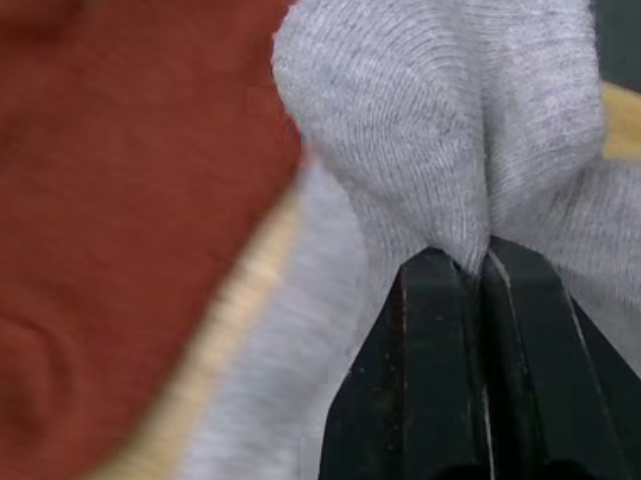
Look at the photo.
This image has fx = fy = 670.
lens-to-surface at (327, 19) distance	9.5 centimetres
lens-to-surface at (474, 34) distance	9.9 centimetres
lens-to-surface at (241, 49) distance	22.2 centimetres
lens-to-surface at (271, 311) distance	20.0 centimetres
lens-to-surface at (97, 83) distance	22.6 centimetres
